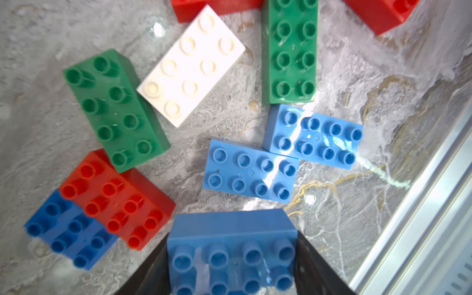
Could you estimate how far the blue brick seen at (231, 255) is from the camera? 81 millimetres
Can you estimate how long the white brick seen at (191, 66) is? 63 millimetres
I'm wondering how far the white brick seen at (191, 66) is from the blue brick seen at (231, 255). 100 millimetres
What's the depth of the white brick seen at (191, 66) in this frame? 100 millimetres
